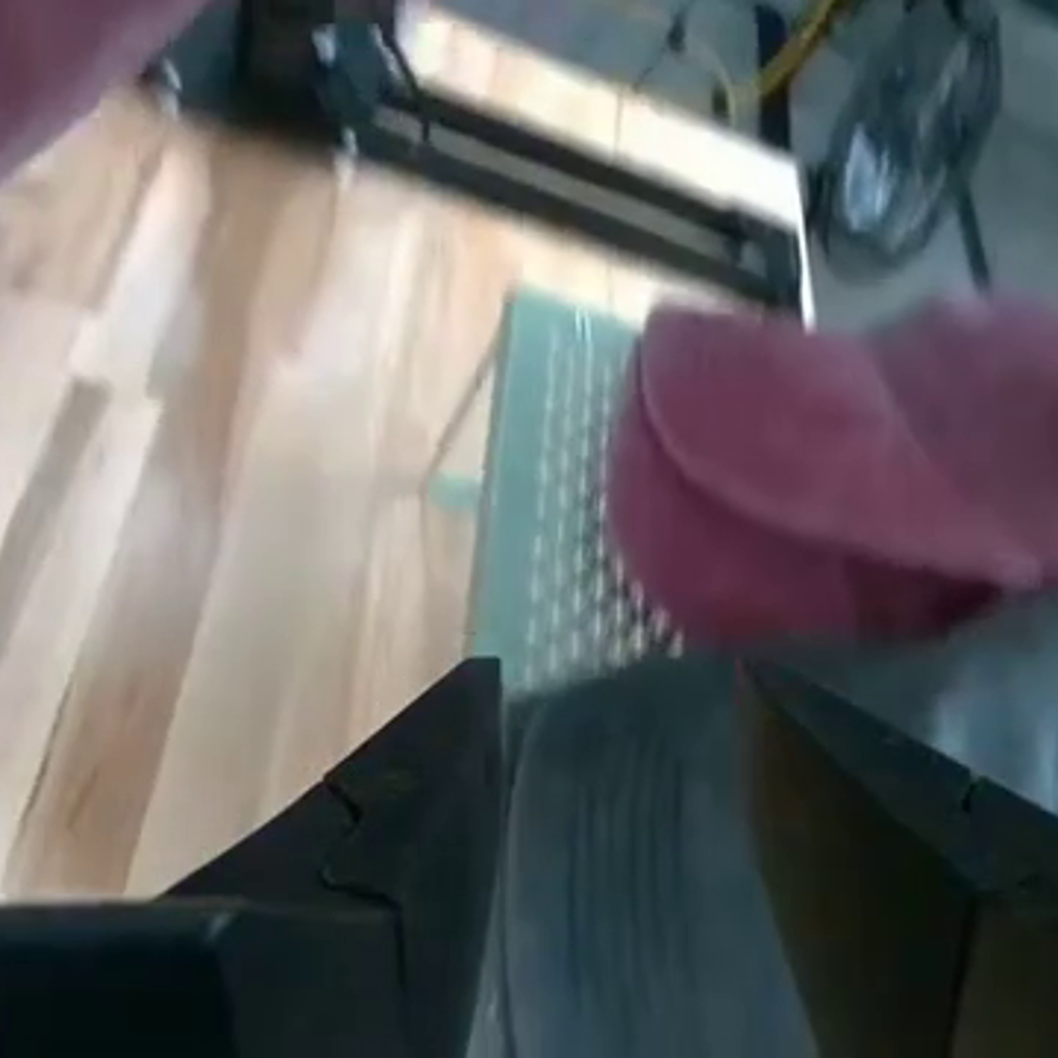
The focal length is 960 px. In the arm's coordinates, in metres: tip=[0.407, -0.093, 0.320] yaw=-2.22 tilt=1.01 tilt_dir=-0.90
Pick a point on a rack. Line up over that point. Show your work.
Rack: pixel (568, 530)
Going straight down, the gripper lands at: (255, 1028)
Error right in the image ≈ 0.063 m
Error up in the image ≈ 0.145 m
Image right, in the arm's axes = (cos(yaw), sin(yaw)) = (cos(-2.22), sin(-2.22)) = (-0.605, -0.797)
Image up, in the arm's axes = (-sin(yaw), cos(yaw)) = (0.797, -0.605)
Move = error right × image right + error up × image up = 0.063 × (-0.605, -0.797) + 0.145 × (0.797, -0.605) = (0.077, -0.138) m
Target = tip + move = (0.407, -0.093) + (0.077, -0.138) = (0.484, -0.231) m
Distance to move = √(0.077² + (-0.138)²) = 0.158 m
Lined up to begin with (within 0.02 m)? 0.158 ≥ 0.02, so no
